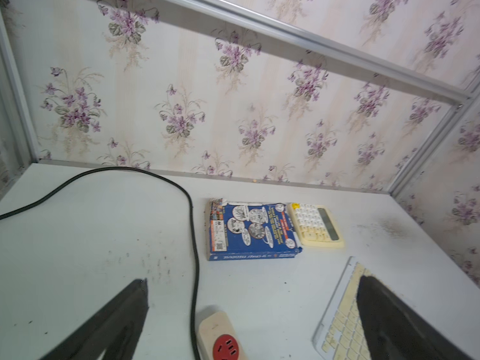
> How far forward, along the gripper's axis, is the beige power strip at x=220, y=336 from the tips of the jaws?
Close to 10.9 cm.
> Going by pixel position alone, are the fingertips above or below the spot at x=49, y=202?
The fingertips appear below the spot at x=49, y=202 in the image.
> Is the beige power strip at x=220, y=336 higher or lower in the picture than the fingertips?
The beige power strip at x=220, y=336 is lower in the picture.
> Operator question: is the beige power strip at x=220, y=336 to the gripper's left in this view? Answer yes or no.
yes
